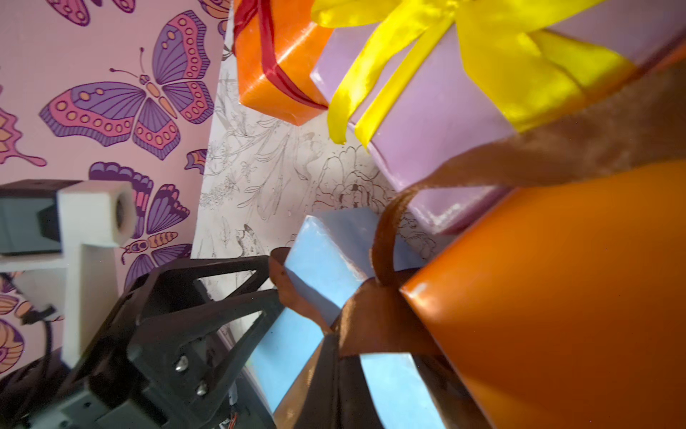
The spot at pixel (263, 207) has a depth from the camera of 13.0 inches.
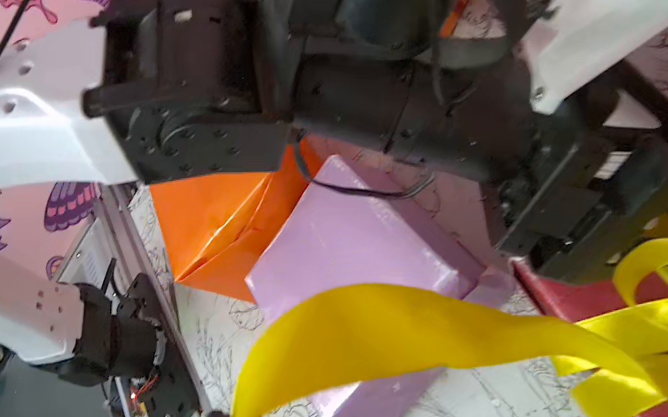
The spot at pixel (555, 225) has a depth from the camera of 9.1 inches.
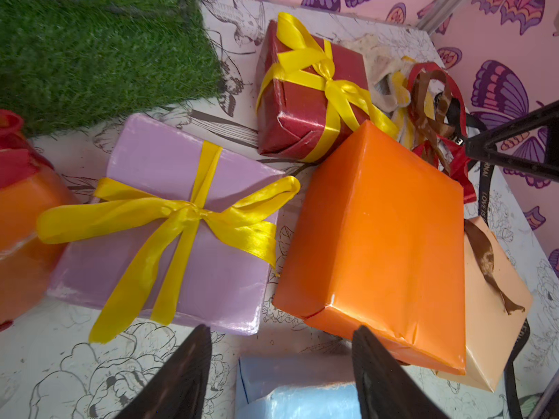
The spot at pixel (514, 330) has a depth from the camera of 11.4 inches.
